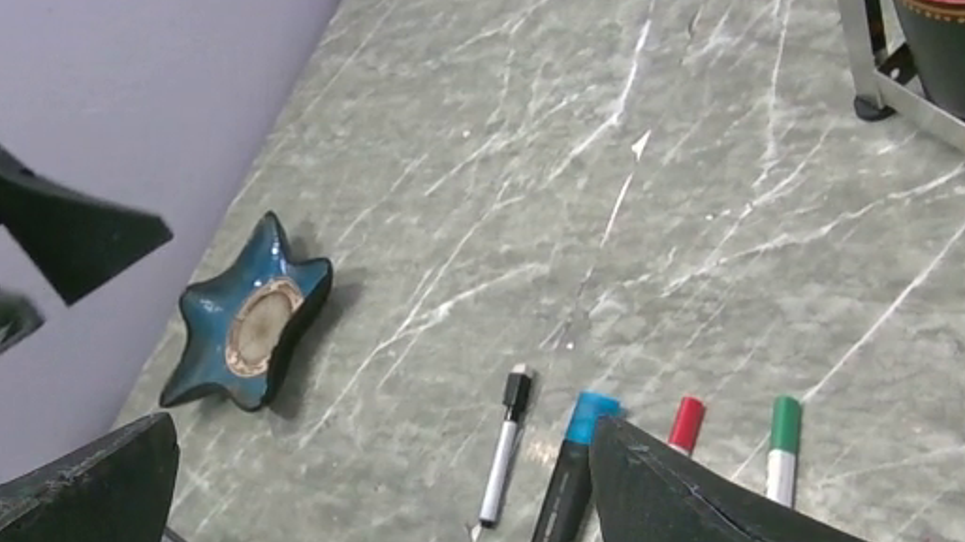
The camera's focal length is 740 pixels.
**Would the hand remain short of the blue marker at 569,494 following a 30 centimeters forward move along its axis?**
No.

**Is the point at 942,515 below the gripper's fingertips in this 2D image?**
Yes.

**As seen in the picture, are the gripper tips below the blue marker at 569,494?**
No.

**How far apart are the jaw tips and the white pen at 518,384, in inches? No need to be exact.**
About 14 inches.

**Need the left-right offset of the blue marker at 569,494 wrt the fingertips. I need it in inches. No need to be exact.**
Right by 4 inches.

